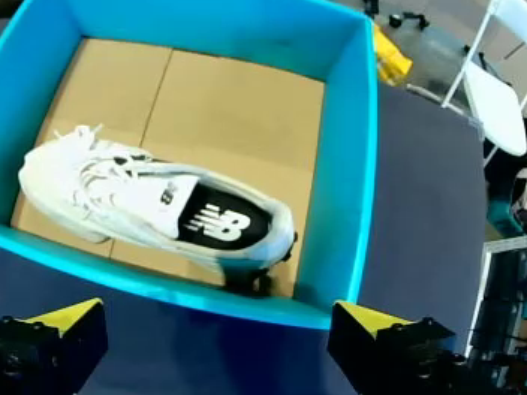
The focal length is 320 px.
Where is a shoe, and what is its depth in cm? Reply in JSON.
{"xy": [102, 189], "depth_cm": 25.9}
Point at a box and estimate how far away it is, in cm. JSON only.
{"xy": [219, 17], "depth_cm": 32.2}
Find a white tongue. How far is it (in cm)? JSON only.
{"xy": [156, 198], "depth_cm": 24.3}
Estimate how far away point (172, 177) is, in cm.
25.3
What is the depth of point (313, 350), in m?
0.326
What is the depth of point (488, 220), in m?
1.192
